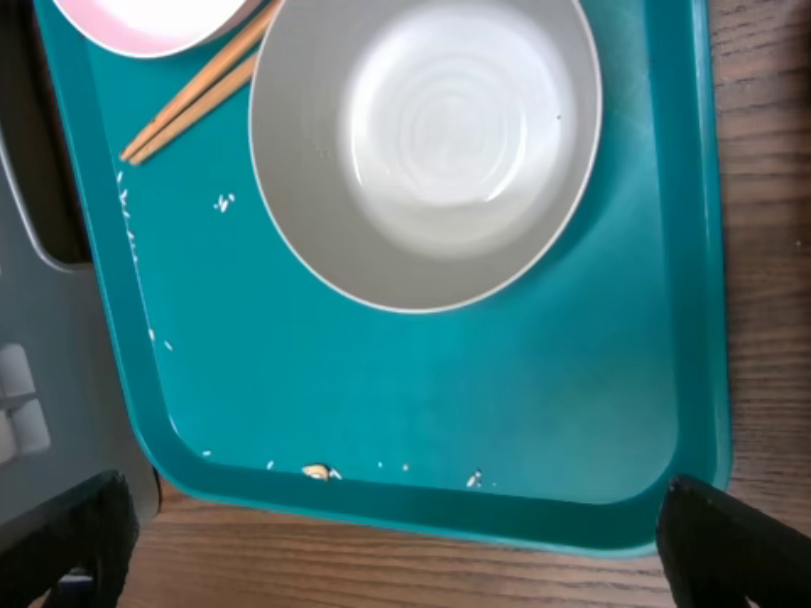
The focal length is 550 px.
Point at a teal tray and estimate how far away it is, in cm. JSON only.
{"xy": [551, 387], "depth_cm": 21.5}
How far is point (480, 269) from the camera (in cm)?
20.0
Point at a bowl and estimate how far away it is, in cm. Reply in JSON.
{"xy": [426, 102], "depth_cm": 21.0}
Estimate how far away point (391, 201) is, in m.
0.23
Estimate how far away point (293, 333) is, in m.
0.27
